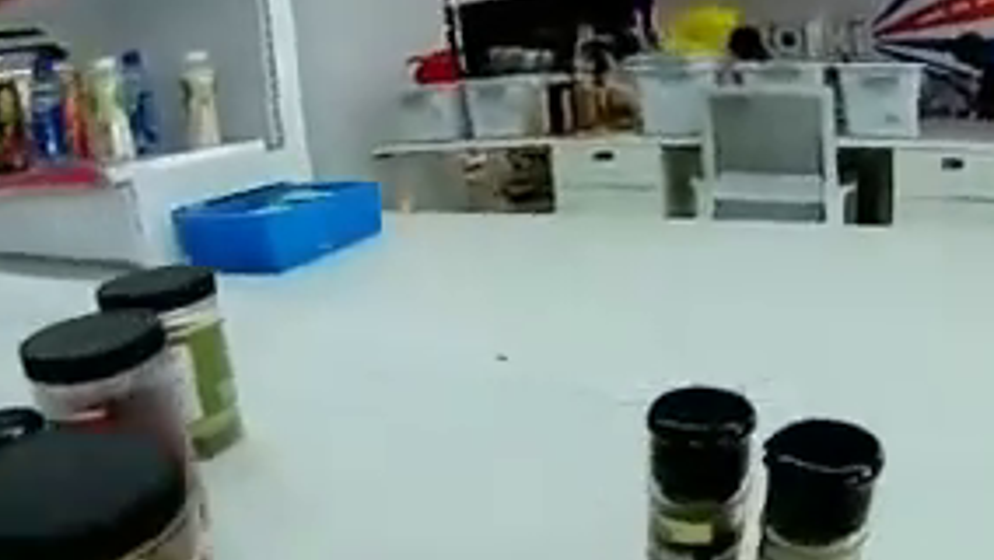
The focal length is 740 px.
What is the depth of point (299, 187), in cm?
126.0
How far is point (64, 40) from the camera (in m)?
1.507
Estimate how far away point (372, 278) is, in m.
0.917
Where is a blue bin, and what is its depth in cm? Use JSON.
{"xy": [278, 229], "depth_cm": 98.2}
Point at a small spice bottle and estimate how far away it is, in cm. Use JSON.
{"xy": [82, 526], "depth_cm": 18.9}
